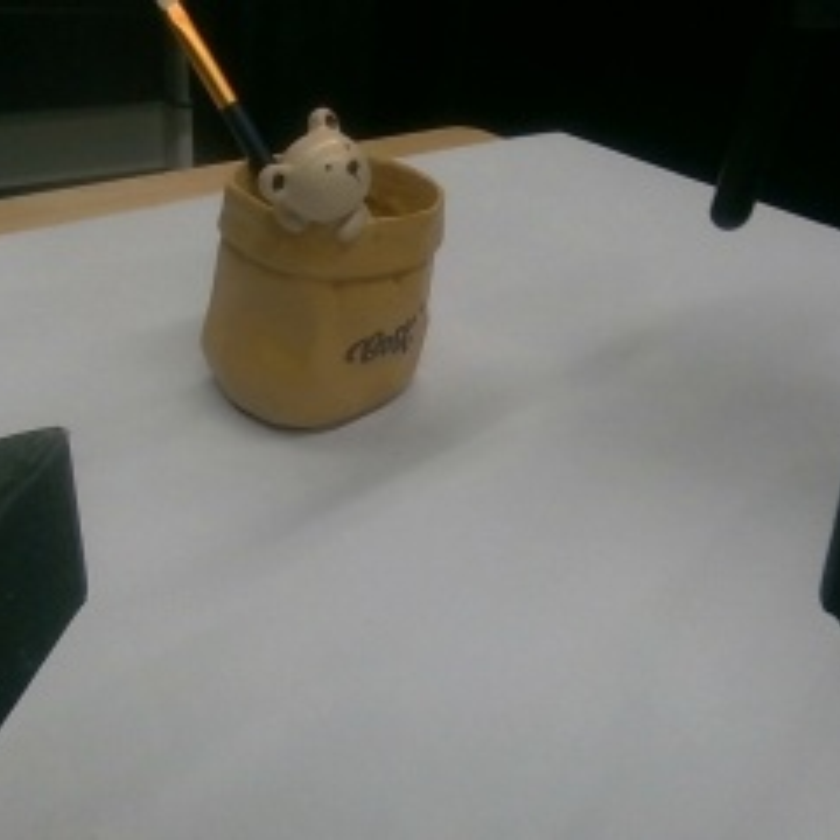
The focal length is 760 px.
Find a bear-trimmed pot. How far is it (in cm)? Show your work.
Position in the image: (316, 316)
Opposite edges: (214, 273), (425, 307)
Apparent size = sqrt((425 - 214)^2 + (307 - 273)^2) = 214 px
Real size: about 7.5 cm
Distance from the camera = focal length * real size / apparent size = 760 * 7.5 / 214 = 26.6 cm
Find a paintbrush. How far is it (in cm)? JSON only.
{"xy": [246, 138], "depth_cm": 25.9}
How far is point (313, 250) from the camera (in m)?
0.234
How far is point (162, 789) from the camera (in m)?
0.164
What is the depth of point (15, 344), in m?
0.301
